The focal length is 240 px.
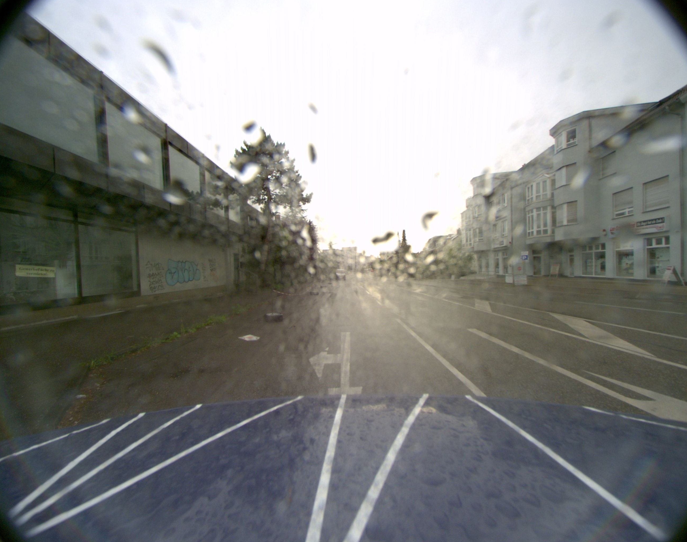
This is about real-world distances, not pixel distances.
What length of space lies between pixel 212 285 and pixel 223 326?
8751 millimetres

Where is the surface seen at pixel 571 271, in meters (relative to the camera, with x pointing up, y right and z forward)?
(-0.05, 19.52, 20.57)

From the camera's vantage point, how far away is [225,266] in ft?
54.8

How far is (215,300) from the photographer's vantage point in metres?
13.6

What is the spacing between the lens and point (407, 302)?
12.1 metres

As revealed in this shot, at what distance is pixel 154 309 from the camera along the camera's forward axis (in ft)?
33.0

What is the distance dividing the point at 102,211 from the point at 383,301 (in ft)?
37.5

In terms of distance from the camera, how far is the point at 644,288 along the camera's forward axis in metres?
12.6

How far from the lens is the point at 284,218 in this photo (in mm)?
29660

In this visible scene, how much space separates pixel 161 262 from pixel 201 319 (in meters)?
4.94

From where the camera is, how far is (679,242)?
12.5m

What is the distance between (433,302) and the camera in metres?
11.8

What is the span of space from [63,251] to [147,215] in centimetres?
250

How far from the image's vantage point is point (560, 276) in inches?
878

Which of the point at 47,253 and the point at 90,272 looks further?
the point at 90,272

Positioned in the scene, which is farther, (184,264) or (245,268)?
(245,268)

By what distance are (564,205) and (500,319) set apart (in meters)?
17.4

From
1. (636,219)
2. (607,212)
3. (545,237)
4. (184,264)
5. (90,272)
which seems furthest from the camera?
(545,237)

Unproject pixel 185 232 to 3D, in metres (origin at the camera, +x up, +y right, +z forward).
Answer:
(1.79, -7.38, 11.40)

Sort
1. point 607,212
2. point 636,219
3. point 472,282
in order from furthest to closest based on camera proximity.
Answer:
point 472,282
point 607,212
point 636,219

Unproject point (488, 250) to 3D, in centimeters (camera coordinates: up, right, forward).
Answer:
(250, 1787, 2967)

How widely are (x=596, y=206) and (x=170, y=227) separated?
26.5 m

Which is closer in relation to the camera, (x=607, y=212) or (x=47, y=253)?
(x=47, y=253)
